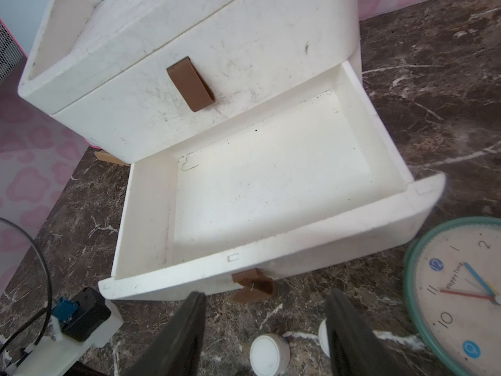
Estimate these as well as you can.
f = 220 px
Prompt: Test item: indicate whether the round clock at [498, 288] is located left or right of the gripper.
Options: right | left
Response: right

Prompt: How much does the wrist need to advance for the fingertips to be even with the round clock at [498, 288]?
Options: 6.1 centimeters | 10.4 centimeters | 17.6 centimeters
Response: 6.1 centimeters

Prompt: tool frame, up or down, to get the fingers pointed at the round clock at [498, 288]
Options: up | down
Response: down

